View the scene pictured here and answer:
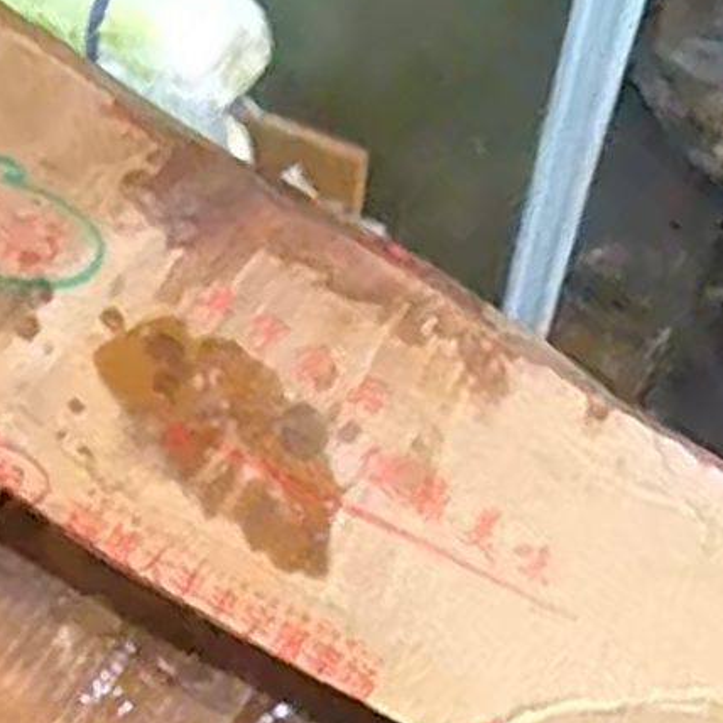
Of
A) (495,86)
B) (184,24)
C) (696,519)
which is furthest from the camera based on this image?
(495,86)

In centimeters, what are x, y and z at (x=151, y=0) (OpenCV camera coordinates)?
(-19.7, -33.8, 120.3)

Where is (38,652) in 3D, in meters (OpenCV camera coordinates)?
(-0.133, 0.120, 0.534)

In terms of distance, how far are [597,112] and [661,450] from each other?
28.51 inches

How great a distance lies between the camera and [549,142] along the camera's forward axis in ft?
3.965

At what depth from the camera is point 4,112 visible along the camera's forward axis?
1.614 ft

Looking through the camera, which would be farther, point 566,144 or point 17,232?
point 566,144

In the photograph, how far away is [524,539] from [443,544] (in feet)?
0.110

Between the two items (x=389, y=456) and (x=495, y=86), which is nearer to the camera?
(x=389, y=456)

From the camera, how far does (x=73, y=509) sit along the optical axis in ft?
1.412

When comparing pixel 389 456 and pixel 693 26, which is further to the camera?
pixel 693 26

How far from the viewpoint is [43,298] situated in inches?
18.06

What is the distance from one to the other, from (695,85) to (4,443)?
1497mm

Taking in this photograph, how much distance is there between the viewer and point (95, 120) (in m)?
0.501

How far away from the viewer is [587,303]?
5.441 ft

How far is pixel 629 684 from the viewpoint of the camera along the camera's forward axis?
0.472 meters

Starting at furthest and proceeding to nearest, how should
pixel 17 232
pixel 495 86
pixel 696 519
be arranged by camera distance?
1. pixel 495 86
2. pixel 696 519
3. pixel 17 232

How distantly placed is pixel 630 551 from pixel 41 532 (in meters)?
0.243

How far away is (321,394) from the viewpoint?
484 mm

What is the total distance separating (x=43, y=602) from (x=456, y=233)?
1.281 meters

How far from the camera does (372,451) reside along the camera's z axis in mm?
481

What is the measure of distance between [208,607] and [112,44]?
877mm

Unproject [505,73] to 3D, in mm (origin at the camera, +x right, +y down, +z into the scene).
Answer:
(183, -365, 1637)
